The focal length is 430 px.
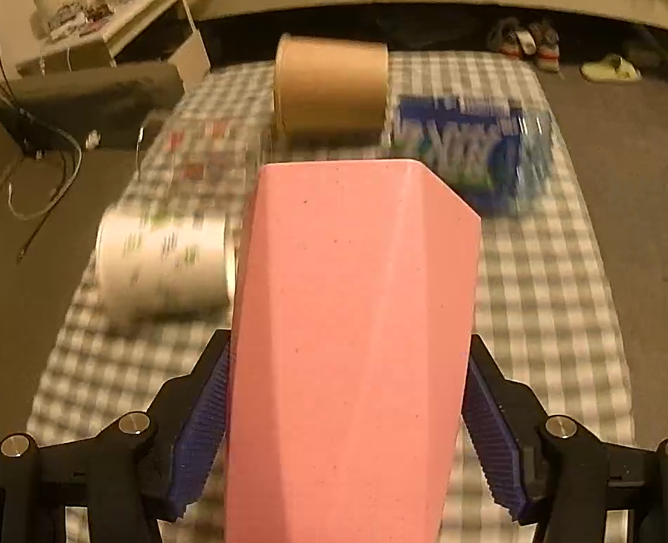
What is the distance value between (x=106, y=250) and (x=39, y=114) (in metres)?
0.81

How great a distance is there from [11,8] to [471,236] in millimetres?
1381

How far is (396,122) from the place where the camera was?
10.63 inches

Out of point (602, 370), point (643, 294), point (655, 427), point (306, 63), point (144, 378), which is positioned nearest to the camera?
point (602, 370)

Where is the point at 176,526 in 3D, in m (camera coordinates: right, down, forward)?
(-0.089, 0.146, 0.202)

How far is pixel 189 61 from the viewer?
1197 mm

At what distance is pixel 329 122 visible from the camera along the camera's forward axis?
0.33m

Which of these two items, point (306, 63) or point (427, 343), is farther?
point (306, 63)

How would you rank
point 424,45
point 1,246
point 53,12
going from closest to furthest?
1. point 1,246
2. point 53,12
3. point 424,45

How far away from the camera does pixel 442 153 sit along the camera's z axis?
0.877 feet

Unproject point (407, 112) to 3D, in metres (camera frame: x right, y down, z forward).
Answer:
(0.049, -0.105, 0.270)

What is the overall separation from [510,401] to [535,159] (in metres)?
0.22

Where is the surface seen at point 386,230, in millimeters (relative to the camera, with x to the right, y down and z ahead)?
(11, -9, 90)

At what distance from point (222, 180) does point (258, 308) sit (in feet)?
0.90

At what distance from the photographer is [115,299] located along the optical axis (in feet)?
0.79

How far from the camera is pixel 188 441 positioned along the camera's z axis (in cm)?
7.5

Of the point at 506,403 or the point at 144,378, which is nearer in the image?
the point at 506,403

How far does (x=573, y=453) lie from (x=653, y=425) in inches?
31.65

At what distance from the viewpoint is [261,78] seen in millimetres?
442

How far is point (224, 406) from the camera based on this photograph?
96 mm

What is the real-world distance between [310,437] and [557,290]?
0.738 ft

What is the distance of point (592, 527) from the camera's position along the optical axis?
0.05 m

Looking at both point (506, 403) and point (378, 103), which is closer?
point (506, 403)
